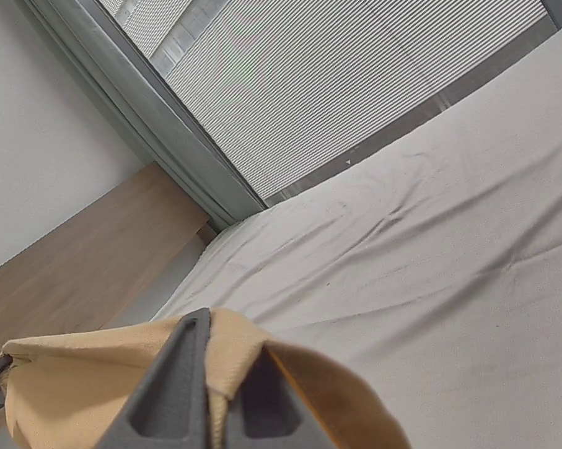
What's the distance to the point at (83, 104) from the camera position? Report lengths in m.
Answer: 1.273
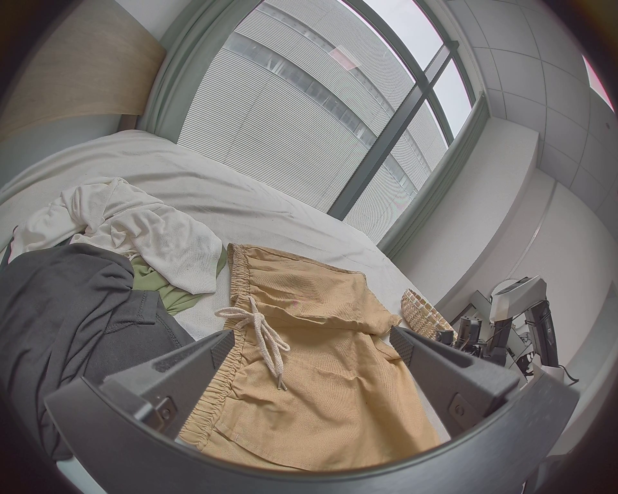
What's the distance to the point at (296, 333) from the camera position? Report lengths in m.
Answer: 0.239
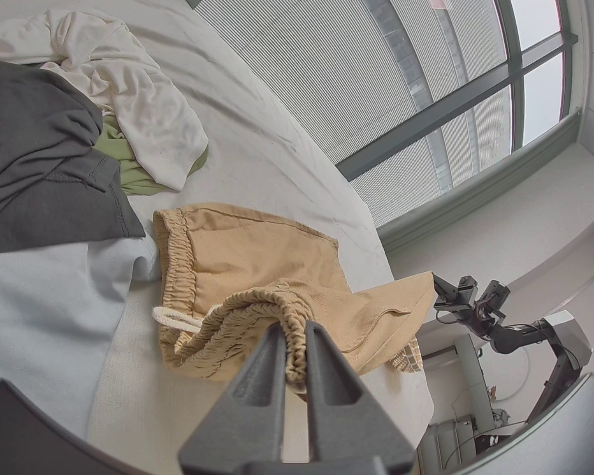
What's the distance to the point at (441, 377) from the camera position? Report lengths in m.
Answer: 1.751
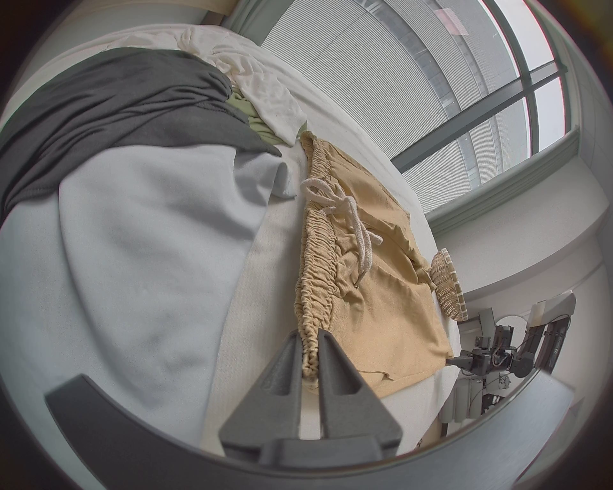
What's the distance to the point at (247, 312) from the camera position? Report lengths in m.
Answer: 0.107
